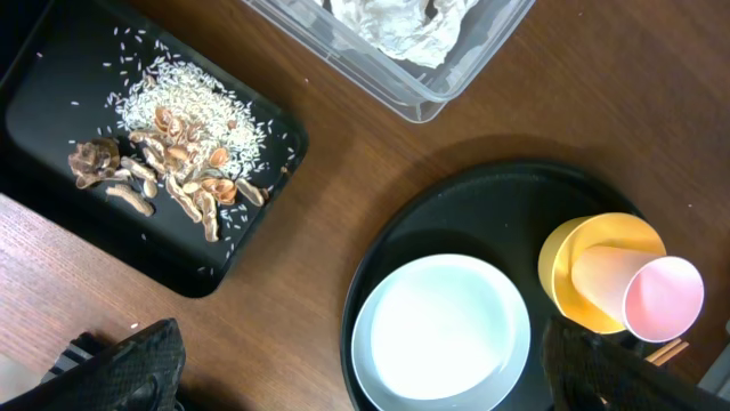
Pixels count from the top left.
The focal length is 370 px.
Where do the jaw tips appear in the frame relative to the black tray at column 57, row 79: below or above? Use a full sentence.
The jaw tips appear below the black tray at column 57, row 79 in the frame.
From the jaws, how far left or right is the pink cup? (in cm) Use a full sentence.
In the left-right direction, the pink cup is displaced from the claw by 23.9 cm to the right.
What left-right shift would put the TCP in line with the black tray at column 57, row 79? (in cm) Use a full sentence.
Seen from the wrist camera, the black tray at column 57, row 79 is offset from the fingertips by 27.6 cm to the left.
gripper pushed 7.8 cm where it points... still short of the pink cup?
yep
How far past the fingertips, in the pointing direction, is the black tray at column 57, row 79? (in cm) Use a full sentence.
Projected onto the approach axis, the distance from the fingertips to the black tray at column 57, row 79 comes to 27.3 cm.
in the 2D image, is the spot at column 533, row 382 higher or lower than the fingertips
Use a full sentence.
The spot at column 533, row 382 is lower in the 2D image.
